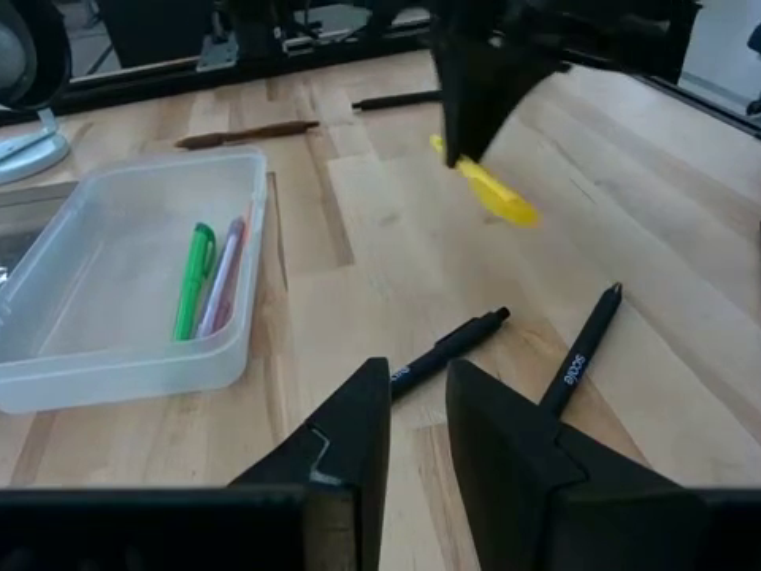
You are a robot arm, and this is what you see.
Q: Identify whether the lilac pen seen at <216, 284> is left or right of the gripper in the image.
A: Left.
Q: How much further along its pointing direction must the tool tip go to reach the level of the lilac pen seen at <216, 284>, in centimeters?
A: Around 20.9 cm.
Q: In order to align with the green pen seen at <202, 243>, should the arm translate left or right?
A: Left.
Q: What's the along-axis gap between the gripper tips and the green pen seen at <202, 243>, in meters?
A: Around 0.238 m.
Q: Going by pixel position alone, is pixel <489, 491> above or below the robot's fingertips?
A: Below.
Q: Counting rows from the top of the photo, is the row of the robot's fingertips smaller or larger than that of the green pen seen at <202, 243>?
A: Larger.
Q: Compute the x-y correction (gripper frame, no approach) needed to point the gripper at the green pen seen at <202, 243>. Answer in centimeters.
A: Left by 12.4 cm; down by 3.3 cm.
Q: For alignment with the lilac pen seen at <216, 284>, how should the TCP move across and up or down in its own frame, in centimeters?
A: Left by 10.8 cm; down by 5.2 cm.
